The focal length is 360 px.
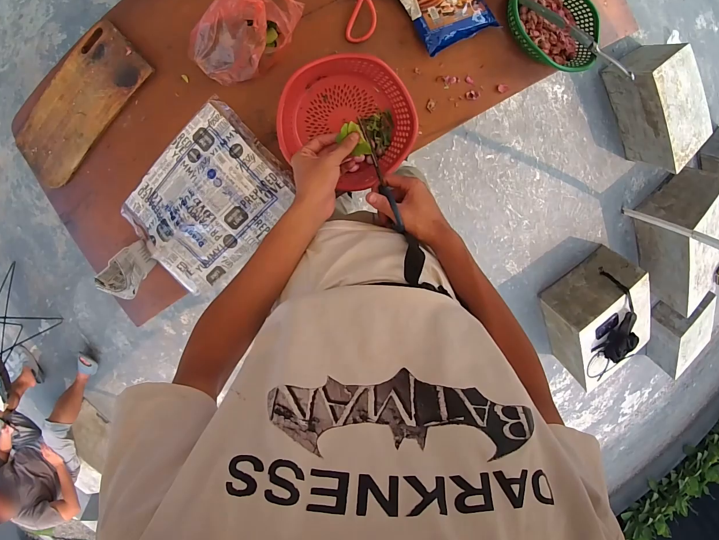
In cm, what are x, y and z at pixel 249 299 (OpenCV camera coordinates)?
(-13.3, 3.7, 41.7)

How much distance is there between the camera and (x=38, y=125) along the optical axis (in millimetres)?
470

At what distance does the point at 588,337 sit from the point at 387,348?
60.68 inches

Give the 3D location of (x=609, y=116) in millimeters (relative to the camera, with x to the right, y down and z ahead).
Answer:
(1335, -759, 1381)

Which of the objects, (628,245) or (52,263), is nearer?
(52,263)

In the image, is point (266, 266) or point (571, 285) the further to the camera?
point (571, 285)

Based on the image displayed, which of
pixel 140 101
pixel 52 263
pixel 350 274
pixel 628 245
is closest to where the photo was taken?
pixel 350 274

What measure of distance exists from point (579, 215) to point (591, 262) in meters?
0.27

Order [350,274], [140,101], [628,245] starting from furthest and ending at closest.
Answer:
[628,245], [140,101], [350,274]

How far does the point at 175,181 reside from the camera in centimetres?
59.9

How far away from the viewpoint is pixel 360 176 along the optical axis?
62.5 cm

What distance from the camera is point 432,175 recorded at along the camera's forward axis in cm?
142.3

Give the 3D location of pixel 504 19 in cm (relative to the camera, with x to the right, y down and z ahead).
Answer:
(30.3, -48.8, 53.3)

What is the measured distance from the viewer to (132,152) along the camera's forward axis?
0.56m

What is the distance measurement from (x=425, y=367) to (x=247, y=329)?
21.4 centimetres

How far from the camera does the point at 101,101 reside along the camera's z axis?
494 millimetres

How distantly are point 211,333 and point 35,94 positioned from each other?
69.3 centimetres

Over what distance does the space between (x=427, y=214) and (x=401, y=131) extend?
195 millimetres

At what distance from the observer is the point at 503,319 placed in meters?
0.43

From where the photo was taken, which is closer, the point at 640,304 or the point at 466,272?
the point at 466,272

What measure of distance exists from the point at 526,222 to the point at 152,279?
5.107ft

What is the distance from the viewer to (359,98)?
590mm

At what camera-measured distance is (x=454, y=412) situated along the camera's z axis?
266 millimetres
